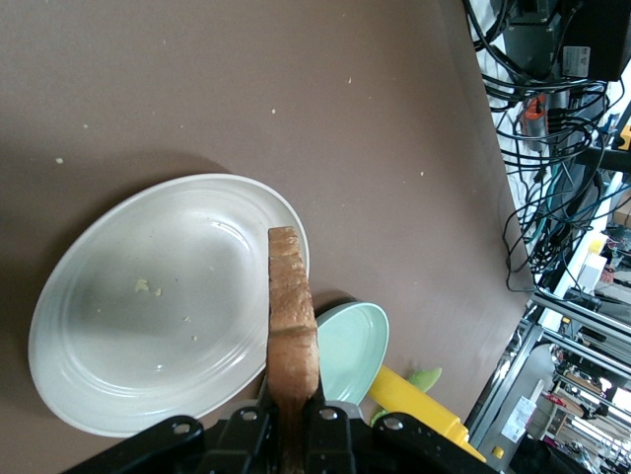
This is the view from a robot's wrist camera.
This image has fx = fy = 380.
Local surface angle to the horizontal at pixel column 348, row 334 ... 6°
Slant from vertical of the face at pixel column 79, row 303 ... 80°
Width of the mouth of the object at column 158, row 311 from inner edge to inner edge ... 186 millimeters
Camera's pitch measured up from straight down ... 50°
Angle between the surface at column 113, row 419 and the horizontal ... 28°
